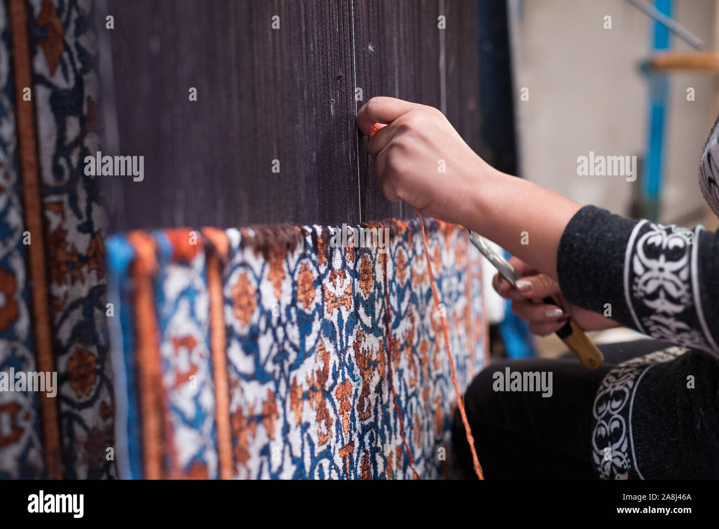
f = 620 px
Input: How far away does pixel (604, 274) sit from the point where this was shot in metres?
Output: around 0.792 m
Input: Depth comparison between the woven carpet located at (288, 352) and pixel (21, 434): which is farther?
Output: the woven carpet located at (288, 352)
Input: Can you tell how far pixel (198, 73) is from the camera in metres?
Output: around 0.686 m
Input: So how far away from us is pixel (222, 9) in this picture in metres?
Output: around 0.713 m
